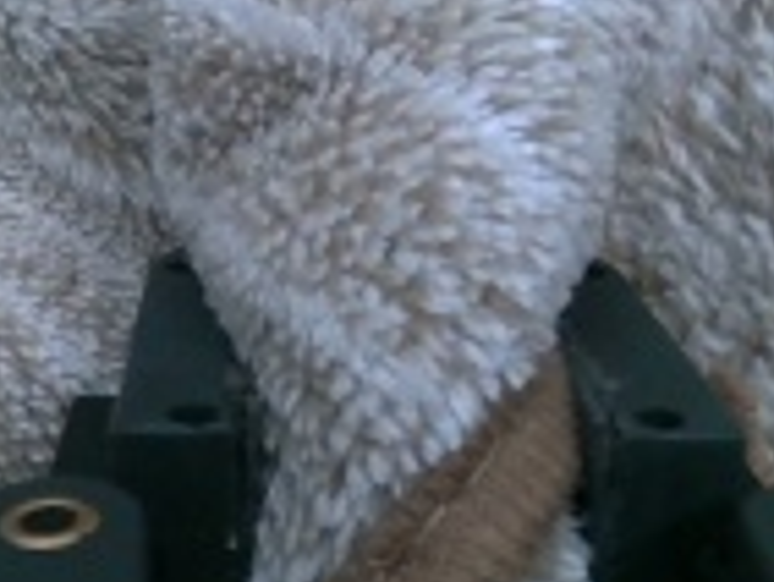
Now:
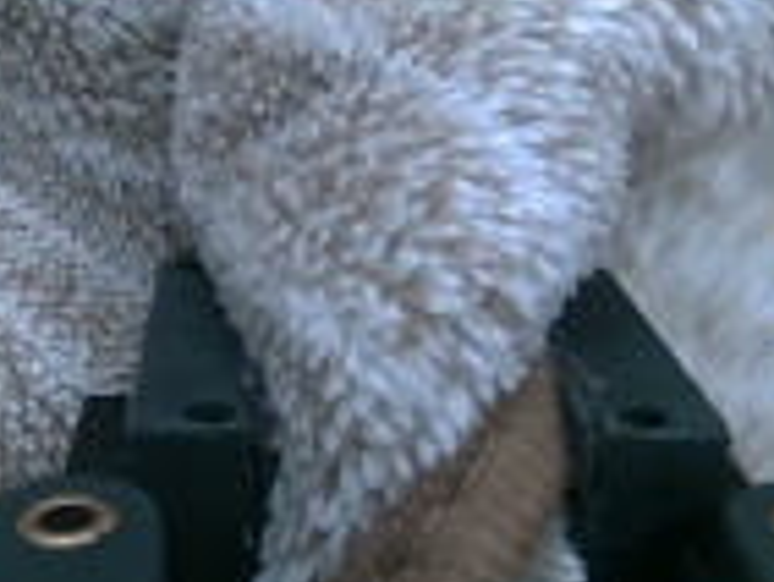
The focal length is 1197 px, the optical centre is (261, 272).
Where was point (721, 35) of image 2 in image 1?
moved
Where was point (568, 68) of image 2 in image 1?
moved
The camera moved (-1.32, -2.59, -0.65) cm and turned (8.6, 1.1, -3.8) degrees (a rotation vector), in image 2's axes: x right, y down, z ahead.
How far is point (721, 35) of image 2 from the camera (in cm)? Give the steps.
In image 1: it moved, so can't triangulate
Estimated depth ≈ 8.7 cm
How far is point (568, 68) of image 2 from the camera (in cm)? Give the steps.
In image 1: it moved, so can't triangulate
Estimated depth ≈ 8.4 cm
